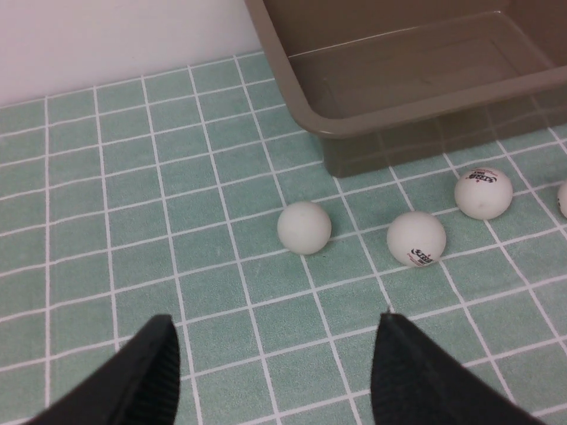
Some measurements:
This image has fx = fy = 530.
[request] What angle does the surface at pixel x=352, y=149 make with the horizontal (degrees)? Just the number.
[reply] 74
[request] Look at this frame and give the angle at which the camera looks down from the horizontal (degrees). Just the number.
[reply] 53
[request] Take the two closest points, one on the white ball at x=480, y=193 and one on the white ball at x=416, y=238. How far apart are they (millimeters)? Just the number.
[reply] 35
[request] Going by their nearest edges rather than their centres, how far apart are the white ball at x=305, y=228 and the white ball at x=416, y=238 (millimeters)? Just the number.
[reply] 40
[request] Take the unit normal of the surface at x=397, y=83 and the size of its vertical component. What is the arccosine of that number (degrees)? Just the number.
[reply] 1
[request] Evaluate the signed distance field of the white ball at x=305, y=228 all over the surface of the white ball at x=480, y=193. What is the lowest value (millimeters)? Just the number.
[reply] 96
